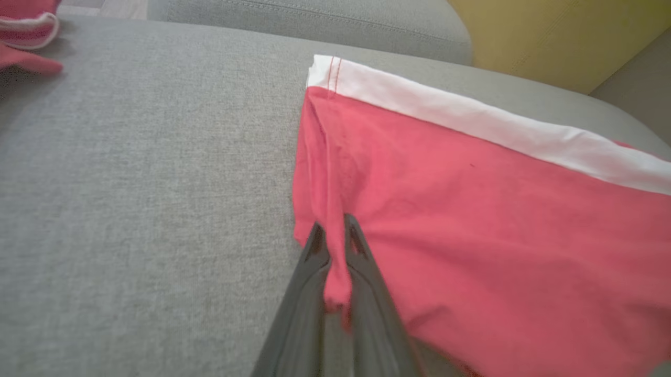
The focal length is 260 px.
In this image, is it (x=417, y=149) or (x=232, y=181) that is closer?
(x=232, y=181)

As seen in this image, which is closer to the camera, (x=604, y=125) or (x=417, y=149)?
(x=417, y=149)

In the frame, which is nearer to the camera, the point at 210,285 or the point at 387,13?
the point at 210,285

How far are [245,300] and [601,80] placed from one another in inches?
32.72

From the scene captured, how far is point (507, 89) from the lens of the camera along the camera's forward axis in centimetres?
28.7

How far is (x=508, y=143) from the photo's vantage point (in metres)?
0.165

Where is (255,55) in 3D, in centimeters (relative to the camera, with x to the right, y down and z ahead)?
(-6.1, -11.1, 19.4)

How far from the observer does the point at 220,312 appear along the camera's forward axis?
0.308 feet

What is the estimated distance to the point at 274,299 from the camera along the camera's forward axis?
10.1 centimetres

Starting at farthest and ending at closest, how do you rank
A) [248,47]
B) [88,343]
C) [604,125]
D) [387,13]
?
[387,13], [604,125], [248,47], [88,343]

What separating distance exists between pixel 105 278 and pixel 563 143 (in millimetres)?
253

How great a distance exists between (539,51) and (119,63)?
619 millimetres

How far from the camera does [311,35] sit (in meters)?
0.367

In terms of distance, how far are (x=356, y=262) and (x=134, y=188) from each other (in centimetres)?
10.2

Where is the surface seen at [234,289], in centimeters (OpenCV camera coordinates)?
(-3.9, 3.5, 9.9)

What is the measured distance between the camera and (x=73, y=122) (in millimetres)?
119

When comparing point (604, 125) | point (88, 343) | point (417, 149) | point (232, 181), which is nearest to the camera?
point (88, 343)

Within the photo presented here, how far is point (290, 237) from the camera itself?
115 mm

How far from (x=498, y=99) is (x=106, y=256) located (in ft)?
1.081

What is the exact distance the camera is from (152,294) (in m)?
0.091

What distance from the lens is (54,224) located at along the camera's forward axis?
94 millimetres

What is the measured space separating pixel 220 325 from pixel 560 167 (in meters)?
0.219

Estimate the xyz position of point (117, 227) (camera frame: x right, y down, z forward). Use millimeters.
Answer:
(-87, 11, 99)
